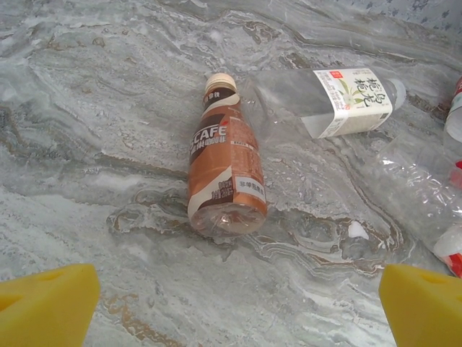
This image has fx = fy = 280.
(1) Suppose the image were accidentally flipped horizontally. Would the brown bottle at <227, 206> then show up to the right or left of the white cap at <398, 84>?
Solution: Right
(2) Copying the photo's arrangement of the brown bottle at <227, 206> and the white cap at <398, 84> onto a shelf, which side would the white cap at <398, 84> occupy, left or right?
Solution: Right
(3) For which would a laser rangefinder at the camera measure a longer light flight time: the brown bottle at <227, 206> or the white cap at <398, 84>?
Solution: The white cap
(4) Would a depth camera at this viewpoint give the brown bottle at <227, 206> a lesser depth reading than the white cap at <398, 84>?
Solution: Yes
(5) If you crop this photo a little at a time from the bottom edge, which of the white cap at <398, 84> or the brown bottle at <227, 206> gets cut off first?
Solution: The brown bottle
